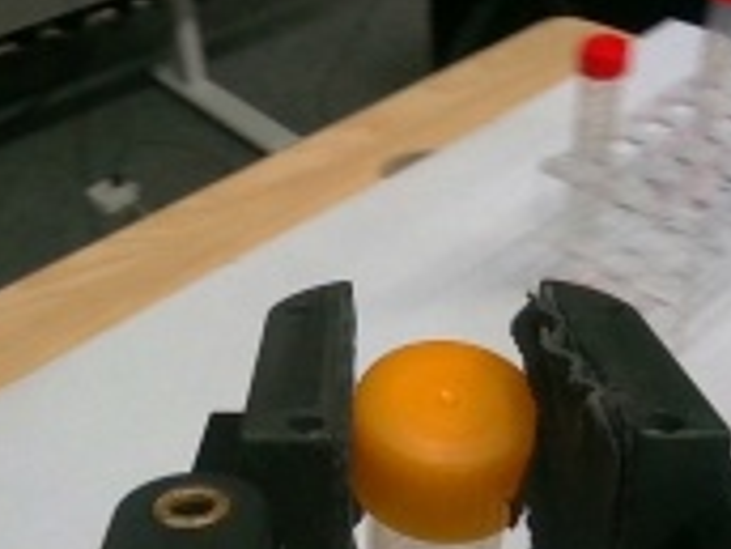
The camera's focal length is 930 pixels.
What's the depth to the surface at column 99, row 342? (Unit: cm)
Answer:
44.0 centimeters
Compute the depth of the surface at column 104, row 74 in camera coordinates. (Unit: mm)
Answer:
2079 millimeters
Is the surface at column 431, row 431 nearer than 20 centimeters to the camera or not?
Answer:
yes
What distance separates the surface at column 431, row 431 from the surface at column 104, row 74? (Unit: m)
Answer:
2.129 meters
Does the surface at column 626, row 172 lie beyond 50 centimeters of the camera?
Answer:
no
